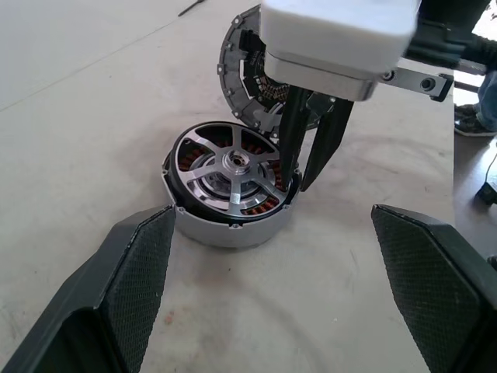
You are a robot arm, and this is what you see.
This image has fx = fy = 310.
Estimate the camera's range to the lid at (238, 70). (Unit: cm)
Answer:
About 19.5 centimetres
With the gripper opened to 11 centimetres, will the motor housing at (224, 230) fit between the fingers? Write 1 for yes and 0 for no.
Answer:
1
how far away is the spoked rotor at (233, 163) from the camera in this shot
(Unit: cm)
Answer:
About 19.8 centimetres
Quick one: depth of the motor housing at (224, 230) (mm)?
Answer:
About 179 millimetres
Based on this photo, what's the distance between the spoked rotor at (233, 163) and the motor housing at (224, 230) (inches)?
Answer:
About 1.8 inches
